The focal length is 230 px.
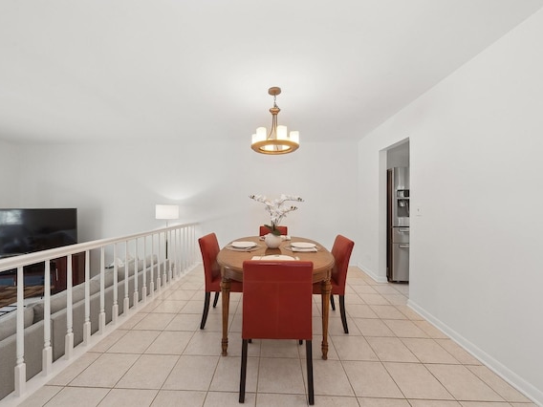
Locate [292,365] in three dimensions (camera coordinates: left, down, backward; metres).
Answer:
(-0.15, 1.22, -1.77)

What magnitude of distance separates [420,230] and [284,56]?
2.29 meters

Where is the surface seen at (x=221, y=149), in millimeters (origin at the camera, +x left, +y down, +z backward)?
(984, -1050, -4495)

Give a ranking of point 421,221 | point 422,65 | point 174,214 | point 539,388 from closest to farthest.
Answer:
point 539,388
point 422,65
point 421,221
point 174,214

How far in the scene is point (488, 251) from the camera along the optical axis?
6.07ft

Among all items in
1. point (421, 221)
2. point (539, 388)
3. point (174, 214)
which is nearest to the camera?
point (539, 388)

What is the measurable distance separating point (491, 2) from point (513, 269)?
1.72 metres

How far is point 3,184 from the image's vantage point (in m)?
4.17

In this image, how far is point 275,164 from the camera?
450 cm

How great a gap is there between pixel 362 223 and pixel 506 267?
8.44ft

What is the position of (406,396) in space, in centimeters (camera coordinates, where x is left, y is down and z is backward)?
(-85, 122, -152)

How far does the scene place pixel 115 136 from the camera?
13.3 ft

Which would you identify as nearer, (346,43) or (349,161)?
(346,43)

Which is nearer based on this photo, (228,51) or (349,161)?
(228,51)

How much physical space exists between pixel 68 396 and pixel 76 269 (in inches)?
138

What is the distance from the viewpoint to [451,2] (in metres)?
1.45

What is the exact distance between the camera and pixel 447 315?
224 centimetres

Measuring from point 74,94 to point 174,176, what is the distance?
213cm

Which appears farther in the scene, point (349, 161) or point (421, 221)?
point (349, 161)

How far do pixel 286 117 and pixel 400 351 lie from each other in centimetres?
287

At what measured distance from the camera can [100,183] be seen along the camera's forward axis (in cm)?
449

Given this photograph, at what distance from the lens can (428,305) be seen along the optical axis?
8.22ft

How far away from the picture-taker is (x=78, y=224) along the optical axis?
4463 millimetres
